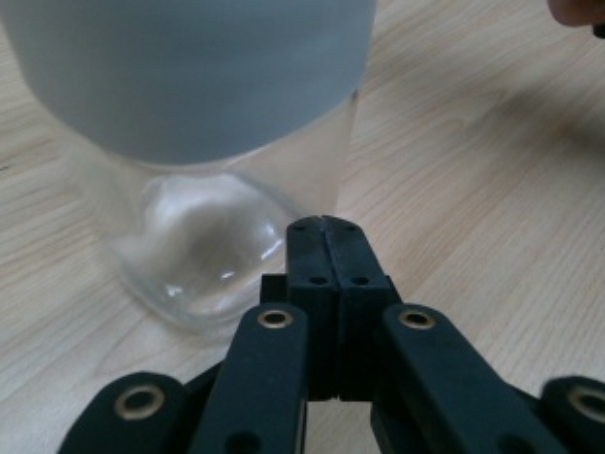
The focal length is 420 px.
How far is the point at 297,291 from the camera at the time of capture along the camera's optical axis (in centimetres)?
8.3

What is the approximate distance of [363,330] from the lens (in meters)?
0.08

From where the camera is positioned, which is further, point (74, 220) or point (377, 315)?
point (74, 220)

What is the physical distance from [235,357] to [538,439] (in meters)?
0.04

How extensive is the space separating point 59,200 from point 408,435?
20.8 cm

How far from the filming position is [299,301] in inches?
3.28

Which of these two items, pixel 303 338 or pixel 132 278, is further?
pixel 132 278

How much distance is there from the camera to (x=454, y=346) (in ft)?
0.22

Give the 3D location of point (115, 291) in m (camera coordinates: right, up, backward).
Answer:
(-0.083, -0.029, -0.182)

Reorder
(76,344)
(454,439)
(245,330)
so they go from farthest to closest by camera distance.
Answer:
(76,344) > (245,330) > (454,439)

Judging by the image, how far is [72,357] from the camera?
0.15 meters

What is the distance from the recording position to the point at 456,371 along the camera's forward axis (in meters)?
0.06

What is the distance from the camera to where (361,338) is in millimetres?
84

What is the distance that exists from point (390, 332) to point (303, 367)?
1.8 centimetres

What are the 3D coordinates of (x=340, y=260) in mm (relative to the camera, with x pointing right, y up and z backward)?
(8, -7, -93)

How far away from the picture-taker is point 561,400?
58 mm

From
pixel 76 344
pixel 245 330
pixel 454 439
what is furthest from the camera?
pixel 76 344

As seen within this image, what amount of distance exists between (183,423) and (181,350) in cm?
12.7

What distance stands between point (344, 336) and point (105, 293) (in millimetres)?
134

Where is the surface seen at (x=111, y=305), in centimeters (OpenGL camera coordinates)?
(-8.2, -3.4, -17.5)

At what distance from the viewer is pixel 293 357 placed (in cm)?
6.4

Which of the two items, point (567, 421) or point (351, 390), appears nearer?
point (567, 421)
